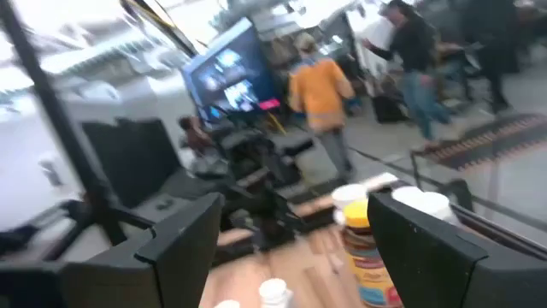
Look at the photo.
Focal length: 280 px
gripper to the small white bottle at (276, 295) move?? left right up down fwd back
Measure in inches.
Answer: 0.2 inches to the left, then 11.0 inches down, then 8.4 inches forward
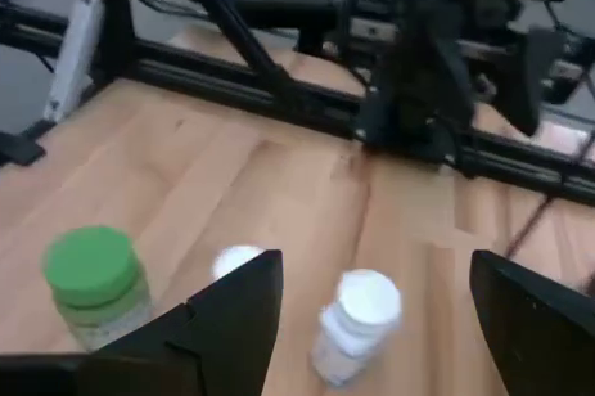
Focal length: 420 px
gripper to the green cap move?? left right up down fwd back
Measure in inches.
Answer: 5.7 inches to the left, then 2.4 inches down, then 3.8 inches forward
